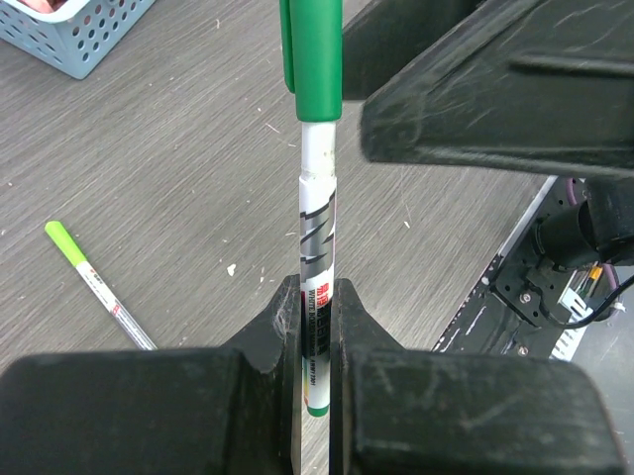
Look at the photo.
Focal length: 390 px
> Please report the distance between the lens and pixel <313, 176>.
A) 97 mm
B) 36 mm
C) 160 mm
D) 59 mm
A
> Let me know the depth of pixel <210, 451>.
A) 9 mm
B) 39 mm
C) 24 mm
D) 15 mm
B
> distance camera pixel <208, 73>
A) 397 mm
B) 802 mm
A
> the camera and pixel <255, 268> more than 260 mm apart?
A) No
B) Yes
B
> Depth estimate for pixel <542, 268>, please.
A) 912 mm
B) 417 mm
B
